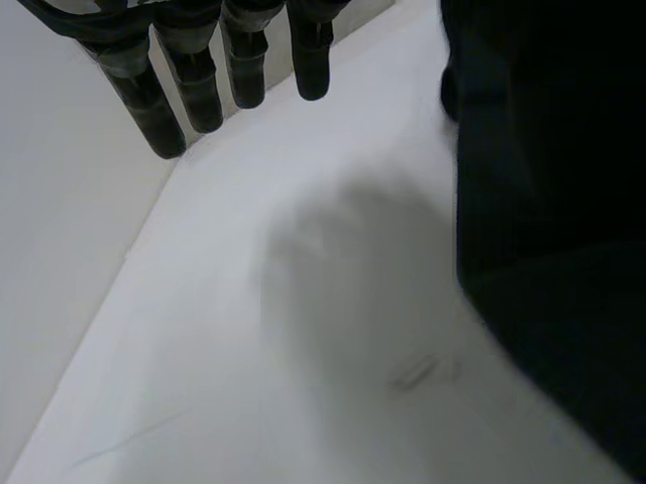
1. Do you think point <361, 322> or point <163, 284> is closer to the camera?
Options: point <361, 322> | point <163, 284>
point <361, 322>
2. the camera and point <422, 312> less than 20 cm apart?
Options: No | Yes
Yes
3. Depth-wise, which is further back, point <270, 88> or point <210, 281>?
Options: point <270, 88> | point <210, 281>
point <270, 88>
